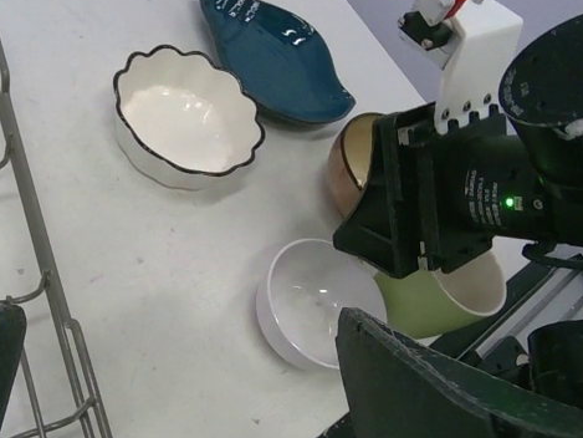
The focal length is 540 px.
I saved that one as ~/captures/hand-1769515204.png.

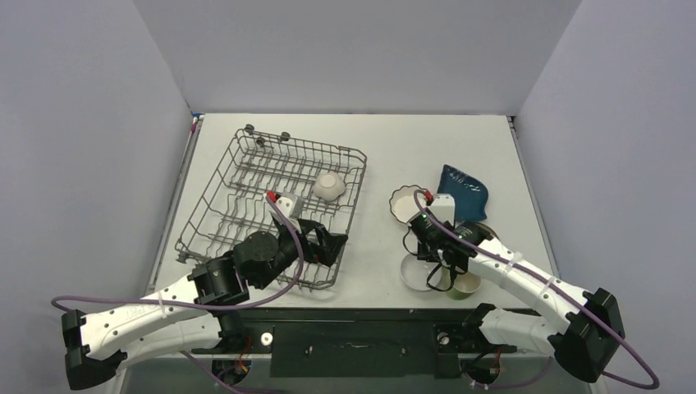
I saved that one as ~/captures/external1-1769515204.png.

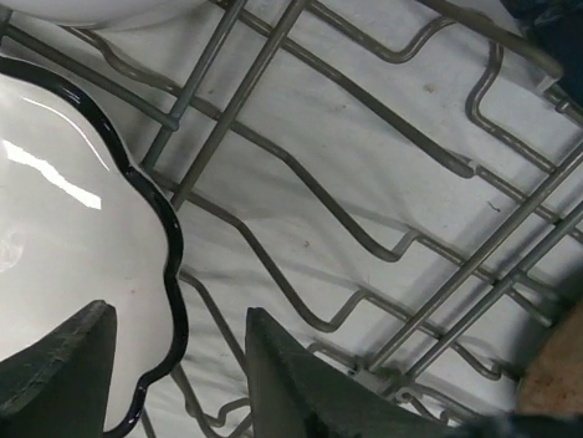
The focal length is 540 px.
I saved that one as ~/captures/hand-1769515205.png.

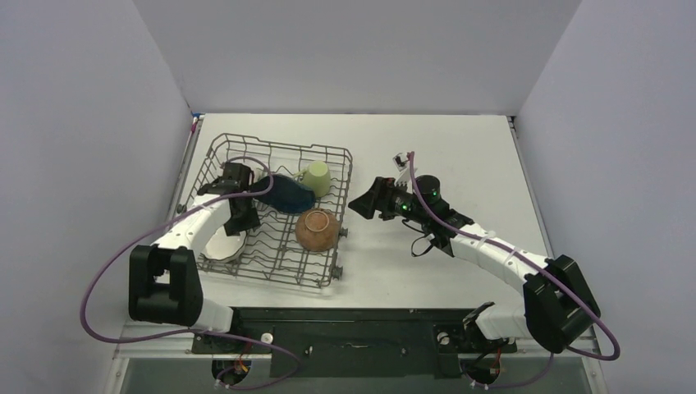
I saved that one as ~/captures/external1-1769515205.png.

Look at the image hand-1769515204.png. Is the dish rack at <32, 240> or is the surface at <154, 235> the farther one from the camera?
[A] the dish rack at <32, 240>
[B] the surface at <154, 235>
[B]

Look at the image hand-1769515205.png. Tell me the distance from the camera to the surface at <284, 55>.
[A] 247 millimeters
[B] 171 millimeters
[B]

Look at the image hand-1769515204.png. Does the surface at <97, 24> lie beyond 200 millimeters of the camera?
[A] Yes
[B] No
[A]

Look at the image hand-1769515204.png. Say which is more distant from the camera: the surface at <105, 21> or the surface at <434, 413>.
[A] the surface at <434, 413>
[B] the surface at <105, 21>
[B]

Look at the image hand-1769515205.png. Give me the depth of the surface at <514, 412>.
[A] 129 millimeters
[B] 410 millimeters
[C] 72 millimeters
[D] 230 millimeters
[D]

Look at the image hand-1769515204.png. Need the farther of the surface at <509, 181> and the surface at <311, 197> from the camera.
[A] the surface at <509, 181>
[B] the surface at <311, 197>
[B]

